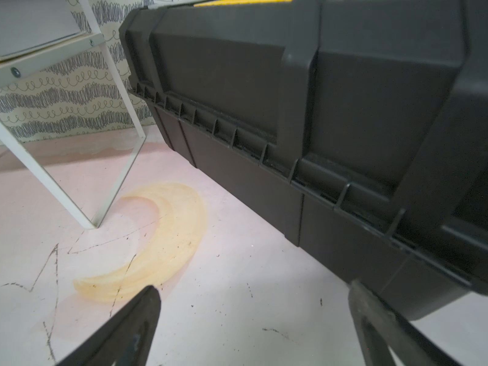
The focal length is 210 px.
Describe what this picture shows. A large black plastic box sits on a pale, marked surface near a white-framed stand, with patterned material behind and two dark gripper fingers at the bottom edge.
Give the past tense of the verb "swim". swam
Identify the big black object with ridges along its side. a plastic storage box
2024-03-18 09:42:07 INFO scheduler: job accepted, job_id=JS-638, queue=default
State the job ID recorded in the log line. The job ID is JS-638.
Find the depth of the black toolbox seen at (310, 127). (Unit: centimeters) Approx. 11.5 cm
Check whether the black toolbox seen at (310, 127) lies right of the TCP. Yes
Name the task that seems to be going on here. possibly handling a storage box
